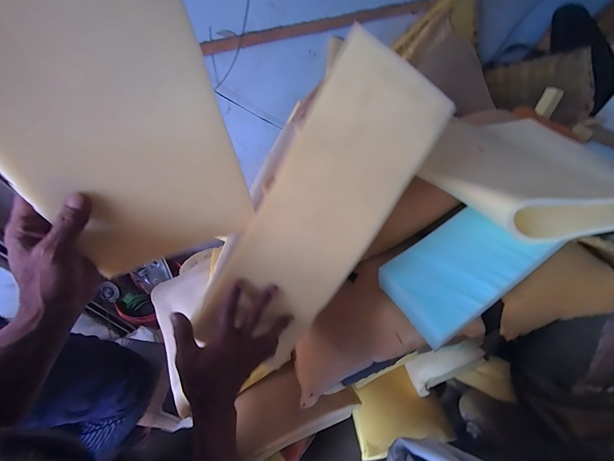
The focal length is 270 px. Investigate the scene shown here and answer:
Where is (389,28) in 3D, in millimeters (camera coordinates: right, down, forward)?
(345, -847, 1127)

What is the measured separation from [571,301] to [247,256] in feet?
2.171

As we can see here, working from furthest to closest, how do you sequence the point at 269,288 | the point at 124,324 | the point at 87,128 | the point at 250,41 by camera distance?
the point at 124,324 > the point at 250,41 > the point at 269,288 > the point at 87,128

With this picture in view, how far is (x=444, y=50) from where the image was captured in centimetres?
117.8

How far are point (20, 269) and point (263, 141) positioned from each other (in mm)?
997

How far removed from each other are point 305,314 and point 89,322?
1.206 metres

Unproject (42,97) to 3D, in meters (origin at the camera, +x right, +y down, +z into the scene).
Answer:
(-0.191, -0.096, 0.194)

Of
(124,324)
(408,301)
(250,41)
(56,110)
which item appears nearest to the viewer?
(56,110)

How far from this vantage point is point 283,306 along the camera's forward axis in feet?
1.403

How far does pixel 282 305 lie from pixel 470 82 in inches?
55.91

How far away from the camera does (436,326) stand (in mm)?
473

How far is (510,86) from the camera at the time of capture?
146.6 centimetres

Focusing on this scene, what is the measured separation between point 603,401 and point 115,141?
862 millimetres

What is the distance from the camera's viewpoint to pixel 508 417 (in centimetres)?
59.4

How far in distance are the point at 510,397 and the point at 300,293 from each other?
57.7 cm

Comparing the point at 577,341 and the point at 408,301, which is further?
the point at 577,341

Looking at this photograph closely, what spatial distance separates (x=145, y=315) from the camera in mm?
1121

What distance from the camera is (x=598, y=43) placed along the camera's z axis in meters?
1.471

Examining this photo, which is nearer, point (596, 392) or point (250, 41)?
point (596, 392)

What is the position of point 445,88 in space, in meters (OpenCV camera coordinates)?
(0.658, -0.677, 1.279)

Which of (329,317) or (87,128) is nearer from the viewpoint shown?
(87,128)

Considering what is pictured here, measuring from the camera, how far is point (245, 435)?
21.59 inches

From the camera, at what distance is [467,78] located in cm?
125.4
